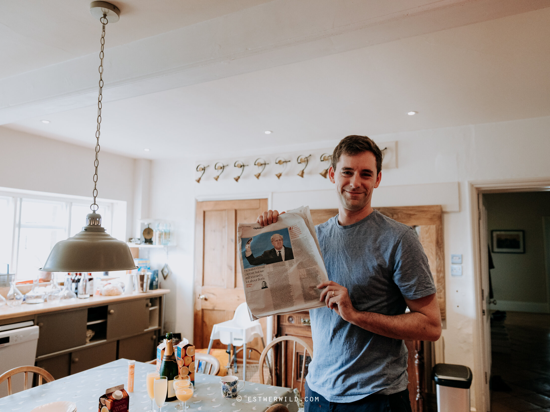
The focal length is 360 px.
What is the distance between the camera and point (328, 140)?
3.80m

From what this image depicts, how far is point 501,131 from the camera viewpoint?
310 centimetres

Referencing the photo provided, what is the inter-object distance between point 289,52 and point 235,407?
1581mm

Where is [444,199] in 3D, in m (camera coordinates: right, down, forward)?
(1.53, -0.06, 3.25)

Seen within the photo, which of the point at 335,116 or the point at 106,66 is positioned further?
the point at 335,116

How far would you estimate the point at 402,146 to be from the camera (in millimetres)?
3485

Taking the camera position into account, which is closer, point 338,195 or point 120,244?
point 338,195

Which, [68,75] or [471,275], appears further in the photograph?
[471,275]

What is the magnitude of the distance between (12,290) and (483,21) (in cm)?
395

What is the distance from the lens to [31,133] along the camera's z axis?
143 inches

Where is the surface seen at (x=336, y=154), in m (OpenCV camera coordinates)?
(0.22, -0.18, 1.27)

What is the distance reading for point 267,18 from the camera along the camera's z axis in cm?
154

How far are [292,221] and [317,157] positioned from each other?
2.68 m

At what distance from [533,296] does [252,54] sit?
26.5 feet

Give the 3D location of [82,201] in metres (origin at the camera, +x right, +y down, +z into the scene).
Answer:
(-2.33, -0.06, 4.41)

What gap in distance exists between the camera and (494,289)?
757 cm

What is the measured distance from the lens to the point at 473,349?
3079 mm

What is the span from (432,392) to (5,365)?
3502 millimetres

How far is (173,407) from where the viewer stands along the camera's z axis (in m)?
1.63

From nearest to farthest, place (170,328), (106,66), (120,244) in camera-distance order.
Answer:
(120,244)
(106,66)
(170,328)

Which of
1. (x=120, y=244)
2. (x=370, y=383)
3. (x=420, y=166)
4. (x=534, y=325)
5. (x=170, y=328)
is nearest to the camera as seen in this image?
(x=370, y=383)

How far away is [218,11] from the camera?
1.64 m

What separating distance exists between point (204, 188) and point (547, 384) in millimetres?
4253
